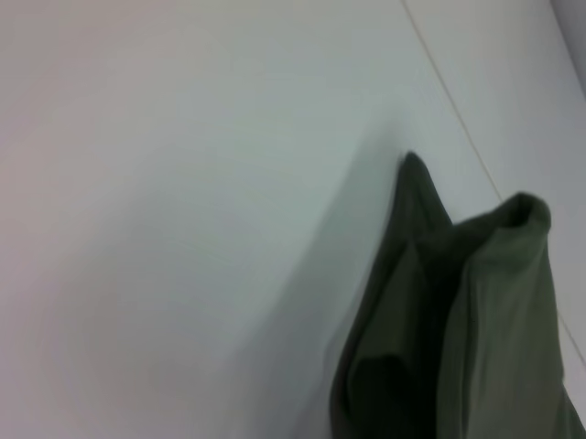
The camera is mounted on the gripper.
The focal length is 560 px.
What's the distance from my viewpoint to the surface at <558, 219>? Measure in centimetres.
The depth of the surface at <558, 219> is 58.1 cm.
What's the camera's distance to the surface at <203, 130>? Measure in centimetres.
The depth of the surface at <203, 130> is 20.1 cm.
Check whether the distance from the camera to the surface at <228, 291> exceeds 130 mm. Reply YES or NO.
YES.
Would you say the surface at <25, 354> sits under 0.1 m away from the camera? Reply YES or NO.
NO.
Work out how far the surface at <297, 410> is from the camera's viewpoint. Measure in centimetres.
The surface at <297, 410> is at a depth of 20.9 cm.
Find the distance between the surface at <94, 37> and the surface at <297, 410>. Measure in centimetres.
The real-world distance between the surface at <94, 37> and the surface at <297, 410> is approximately 14.6 cm.
